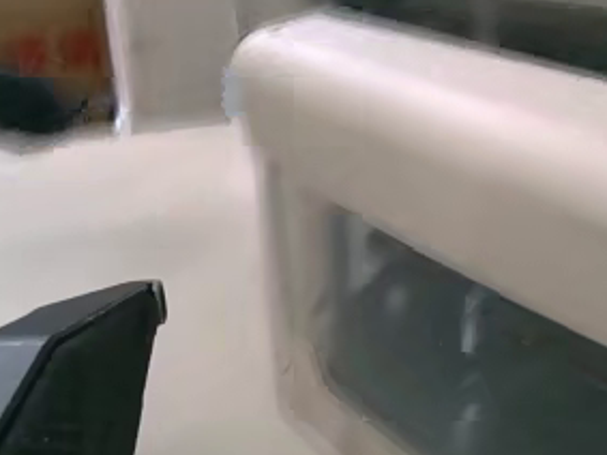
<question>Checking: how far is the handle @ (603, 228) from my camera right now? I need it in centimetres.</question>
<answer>Estimated at 9.7 centimetres.</answer>
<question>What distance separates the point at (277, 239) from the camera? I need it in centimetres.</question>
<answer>Close to 25.1 centimetres.</answer>
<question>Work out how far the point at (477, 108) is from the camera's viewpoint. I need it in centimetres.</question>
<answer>Roughly 12.0 centimetres from the viewpoint.</answer>
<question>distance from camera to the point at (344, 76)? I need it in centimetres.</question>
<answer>Around 14.2 centimetres.</answer>
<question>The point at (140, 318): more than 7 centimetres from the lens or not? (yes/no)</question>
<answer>Yes</answer>
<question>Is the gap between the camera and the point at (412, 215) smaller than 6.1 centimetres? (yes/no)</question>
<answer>No</answer>
